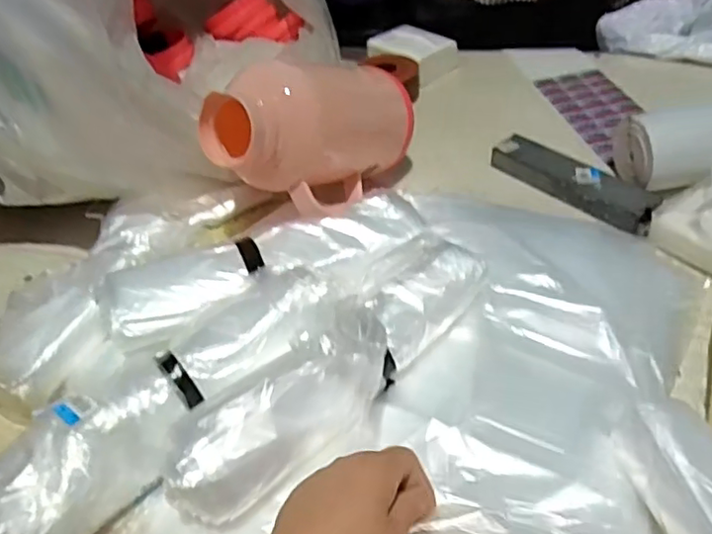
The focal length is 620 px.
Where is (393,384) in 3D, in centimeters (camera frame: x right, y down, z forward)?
(3.1, 9.8, 51.9)

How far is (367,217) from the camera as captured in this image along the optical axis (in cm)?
62.1

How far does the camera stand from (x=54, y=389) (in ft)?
1.73

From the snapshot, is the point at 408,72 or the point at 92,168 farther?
the point at 408,72

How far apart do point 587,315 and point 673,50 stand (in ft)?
1.93

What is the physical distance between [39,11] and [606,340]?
0.59 metres

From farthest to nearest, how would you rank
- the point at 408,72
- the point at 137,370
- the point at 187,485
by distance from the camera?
the point at 408,72, the point at 137,370, the point at 187,485

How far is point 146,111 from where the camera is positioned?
24.73 inches

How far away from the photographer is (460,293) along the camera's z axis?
0.54 meters

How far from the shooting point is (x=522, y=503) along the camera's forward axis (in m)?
0.43

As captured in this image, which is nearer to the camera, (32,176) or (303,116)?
(303,116)

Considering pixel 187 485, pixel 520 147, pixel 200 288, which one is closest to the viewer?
pixel 187 485

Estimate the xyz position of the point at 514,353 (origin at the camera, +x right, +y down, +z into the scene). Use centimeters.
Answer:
(13.1, 7.2, 51.9)

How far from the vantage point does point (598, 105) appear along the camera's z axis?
85.3cm

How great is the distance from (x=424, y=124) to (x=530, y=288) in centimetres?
38.1

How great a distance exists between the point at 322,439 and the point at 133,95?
382 millimetres

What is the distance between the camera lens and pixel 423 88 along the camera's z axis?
0.93 meters

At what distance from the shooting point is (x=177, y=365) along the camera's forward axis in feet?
1.63

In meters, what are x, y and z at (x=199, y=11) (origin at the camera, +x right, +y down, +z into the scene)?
(-0.280, -0.456, 1.099)

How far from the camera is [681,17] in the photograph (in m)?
1.03

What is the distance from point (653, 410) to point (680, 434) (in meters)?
0.02

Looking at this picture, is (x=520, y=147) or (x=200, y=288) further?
(x=520, y=147)

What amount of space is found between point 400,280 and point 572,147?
38.6 centimetres
